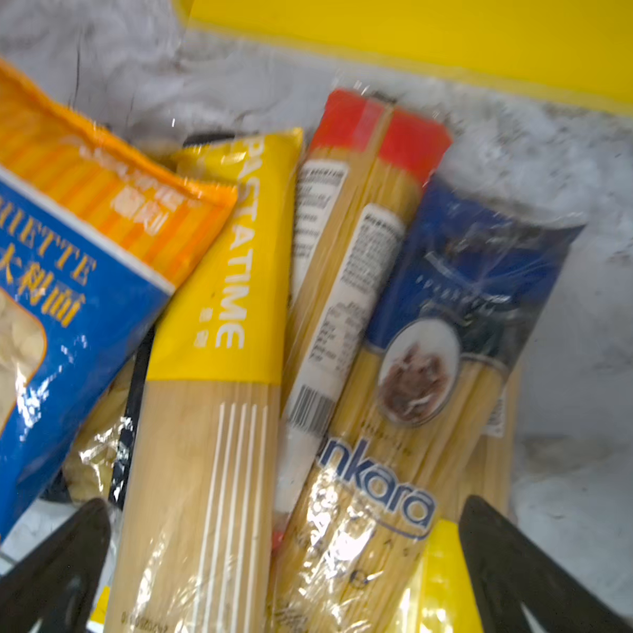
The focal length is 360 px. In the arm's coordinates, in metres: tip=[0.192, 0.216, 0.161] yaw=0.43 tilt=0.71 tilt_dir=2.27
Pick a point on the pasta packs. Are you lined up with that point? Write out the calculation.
Pasta packs: pixel (214, 328)
Spot straight below the gripper: (324, 456)
Error right in the image ≈ -0.053 m
Error up in the image ≈ 0.063 m
Image right, in the arm's axes = (cos(yaw), sin(yaw)) = (cos(0.43), sin(0.43)) = (0.909, 0.417)
Image up, in the arm's axes = (-sin(yaw), cos(yaw)) = (-0.417, 0.909)
Move = error right · image right + error up · image up = -0.053 · (0.909, 0.417) + 0.063 · (-0.417, 0.909) = (-0.074, 0.035) m
New position = tip + move = (0.192, 0.216) + (-0.074, 0.035) = (0.118, 0.251) m
Length of the move = √((-0.074)² + 0.035²) = 0.082 m
Lined up (within 0.02 m)? 0.082 ≥ 0.02, so no
